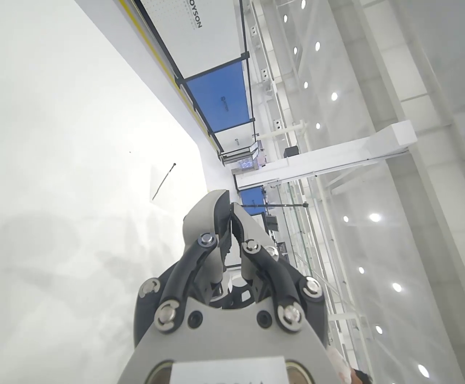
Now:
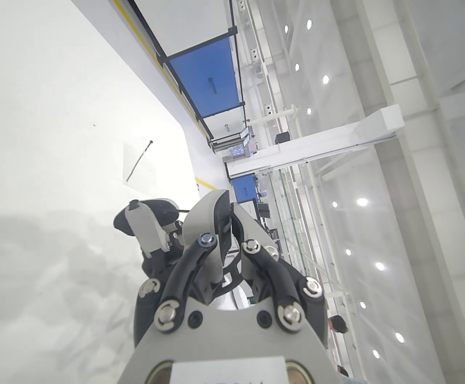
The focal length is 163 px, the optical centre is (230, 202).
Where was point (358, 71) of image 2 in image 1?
[366, 88]
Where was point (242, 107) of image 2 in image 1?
[252, 122]
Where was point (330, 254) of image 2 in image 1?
[341, 271]
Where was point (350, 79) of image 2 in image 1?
[359, 96]
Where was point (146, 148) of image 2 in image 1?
[170, 170]
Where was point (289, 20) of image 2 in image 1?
[298, 43]
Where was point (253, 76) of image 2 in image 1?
[263, 93]
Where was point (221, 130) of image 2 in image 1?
[231, 143]
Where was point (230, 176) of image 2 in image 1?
[238, 187]
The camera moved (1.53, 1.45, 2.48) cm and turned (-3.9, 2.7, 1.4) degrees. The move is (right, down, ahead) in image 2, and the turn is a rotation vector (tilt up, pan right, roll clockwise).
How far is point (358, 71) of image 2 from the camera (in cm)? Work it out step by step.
Same point in image 1: (366, 88)
Lens distortion: small
Corrected for the turn = (366, 88) rotated by (3.9, -2.7, -1.4) degrees = (357, 72)
Shift in x = 357 - 358 = -1 px, too small to triangulate
Depth ≈ 305.8 cm
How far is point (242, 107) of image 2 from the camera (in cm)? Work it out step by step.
Same point in image 1: (252, 122)
Lens distortion: small
Corrected for the turn = (252, 122) rotated by (3.9, -2.7, -1.4) degrees = (243, 108)
Shift in x = 243 - 242 = 1 px, too small to triangulate
Depth ≈ 270.8 cm
